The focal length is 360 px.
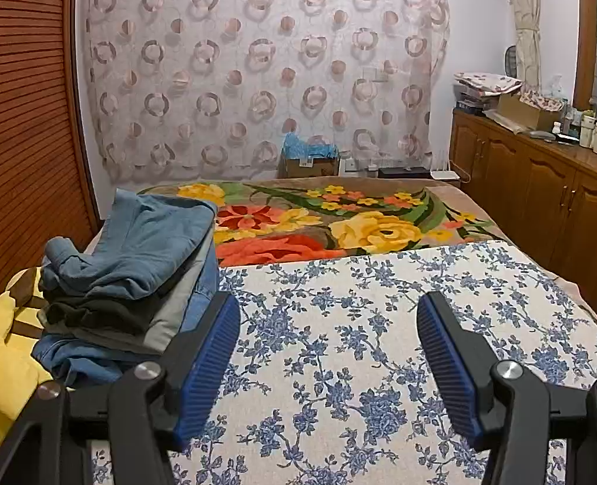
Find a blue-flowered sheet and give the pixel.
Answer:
(391, 380)

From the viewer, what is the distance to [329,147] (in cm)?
217.1

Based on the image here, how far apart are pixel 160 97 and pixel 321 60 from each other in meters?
1.004

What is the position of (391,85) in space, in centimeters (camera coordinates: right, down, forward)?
(57.2, -97.1, 204.1)

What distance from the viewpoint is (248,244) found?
115.9 cm

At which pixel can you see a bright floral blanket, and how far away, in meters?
(332, 221), 1.303 meters

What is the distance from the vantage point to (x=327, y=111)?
212.3 cm

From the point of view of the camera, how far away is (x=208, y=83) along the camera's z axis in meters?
1.952

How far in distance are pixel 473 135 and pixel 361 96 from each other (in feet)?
2.507

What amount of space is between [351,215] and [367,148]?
1.062 meters

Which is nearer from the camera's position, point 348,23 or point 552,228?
point 552,228

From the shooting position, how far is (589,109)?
1.454 metres

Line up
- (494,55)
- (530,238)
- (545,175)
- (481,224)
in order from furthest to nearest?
(494,55), (530,238), (545,175), (481,224)

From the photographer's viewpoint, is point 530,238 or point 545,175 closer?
point 545,175

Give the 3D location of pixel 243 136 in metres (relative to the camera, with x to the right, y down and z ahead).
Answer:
(-0.346, -0.648, 2.144)

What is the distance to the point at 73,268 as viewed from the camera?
30.2cm

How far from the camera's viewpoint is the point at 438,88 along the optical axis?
2104mm

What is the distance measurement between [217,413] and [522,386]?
0.339 metres

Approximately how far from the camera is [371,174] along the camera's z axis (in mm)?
2303
